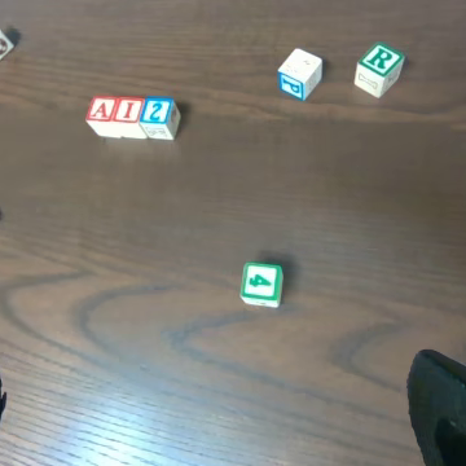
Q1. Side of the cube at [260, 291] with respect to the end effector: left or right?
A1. Right.

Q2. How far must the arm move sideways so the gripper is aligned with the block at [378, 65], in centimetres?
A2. Right by 15.9 centimetres.

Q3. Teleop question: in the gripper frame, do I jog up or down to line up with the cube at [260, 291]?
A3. Down.

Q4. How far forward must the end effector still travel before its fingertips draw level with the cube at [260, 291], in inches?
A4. Approx. 8.4 inches.

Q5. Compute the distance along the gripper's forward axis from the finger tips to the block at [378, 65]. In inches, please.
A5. Approx. 13.0 inches.

